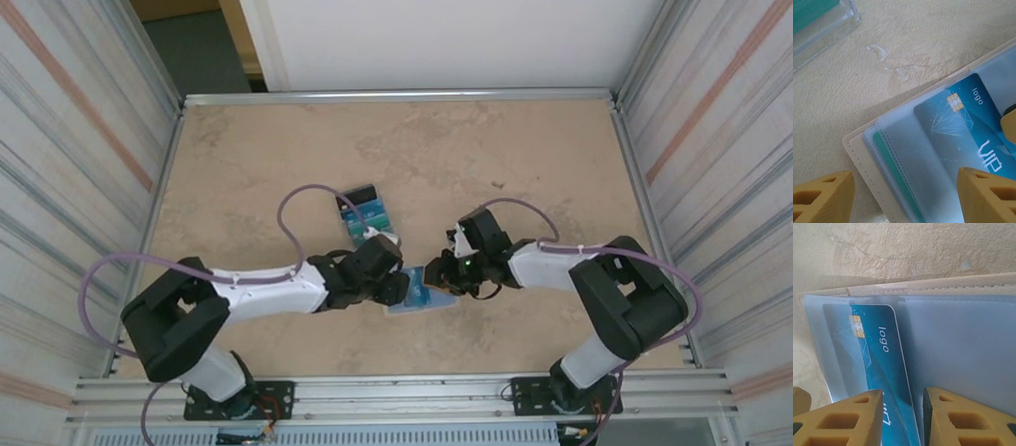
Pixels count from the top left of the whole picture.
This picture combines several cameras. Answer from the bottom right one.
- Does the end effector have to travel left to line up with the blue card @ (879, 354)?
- yes
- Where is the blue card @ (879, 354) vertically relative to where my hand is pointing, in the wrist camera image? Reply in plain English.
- In gripper coordinates, the vertical delta from the gripper's pointing axis to the blue card @ (879, 354) is 1.5cm up.
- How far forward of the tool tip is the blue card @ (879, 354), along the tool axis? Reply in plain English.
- Along where the gripper points, the separation between its tips and the blue card @ (879, 354) is 1.0cm.
